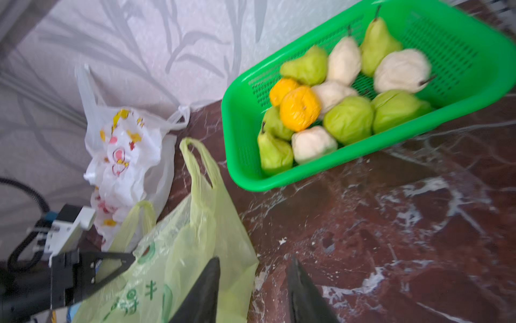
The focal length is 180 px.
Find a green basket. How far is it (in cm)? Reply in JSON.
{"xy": [455, 90], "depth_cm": 24.3}
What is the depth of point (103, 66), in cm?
52.5
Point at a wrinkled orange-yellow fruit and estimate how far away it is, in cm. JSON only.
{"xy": [300, 108], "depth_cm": 29.7}
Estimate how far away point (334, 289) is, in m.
0.260
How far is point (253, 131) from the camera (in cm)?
44.1
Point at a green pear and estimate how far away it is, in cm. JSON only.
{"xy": [307, 69], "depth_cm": 33.9}
